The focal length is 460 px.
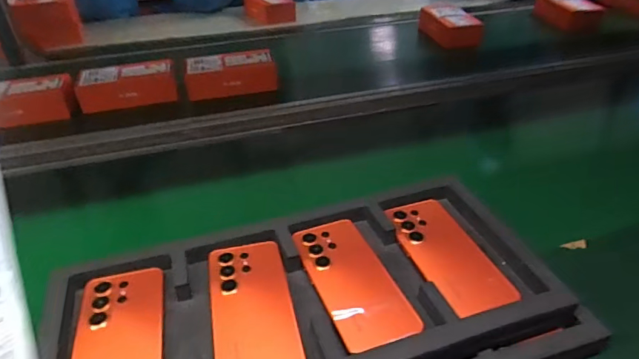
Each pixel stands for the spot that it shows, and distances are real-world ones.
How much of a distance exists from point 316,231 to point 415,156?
1720mm

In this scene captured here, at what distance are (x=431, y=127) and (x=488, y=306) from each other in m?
1.657

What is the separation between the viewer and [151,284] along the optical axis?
47.3cm

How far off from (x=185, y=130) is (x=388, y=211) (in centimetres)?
46.3

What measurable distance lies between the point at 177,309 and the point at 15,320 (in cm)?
32.2

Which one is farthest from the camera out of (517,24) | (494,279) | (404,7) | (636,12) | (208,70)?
(404,7)

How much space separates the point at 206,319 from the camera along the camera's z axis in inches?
17.28

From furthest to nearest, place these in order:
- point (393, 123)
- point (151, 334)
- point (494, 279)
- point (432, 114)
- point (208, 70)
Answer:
point (393, 123)
point (432, 114)
point (208, 70)
point (494, 279)
point (151, 334)

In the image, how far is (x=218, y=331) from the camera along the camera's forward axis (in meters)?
0.426

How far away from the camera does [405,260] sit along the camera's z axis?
0.505 meters

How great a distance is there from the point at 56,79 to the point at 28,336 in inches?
36.50

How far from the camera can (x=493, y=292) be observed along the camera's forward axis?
0.447 m

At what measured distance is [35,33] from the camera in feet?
3.519

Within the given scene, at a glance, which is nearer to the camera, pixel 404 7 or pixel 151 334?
pixel 151 334

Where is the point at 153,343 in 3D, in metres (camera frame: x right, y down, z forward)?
(-0.152, 0.151, 0.419)

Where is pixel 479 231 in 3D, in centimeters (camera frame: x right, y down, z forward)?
(19.2, 6.2, 54.4)

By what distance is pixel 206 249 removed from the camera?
1.668ft

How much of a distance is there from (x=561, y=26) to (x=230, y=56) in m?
0.898

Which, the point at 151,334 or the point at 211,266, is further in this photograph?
the point at 211,266

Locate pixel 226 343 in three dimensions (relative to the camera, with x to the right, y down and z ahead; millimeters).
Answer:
(-85, 150, 416)

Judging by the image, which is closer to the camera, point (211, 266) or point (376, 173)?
point (211, 266)

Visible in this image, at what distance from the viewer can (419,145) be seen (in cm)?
212.8

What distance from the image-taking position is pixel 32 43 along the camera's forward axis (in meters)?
1.079
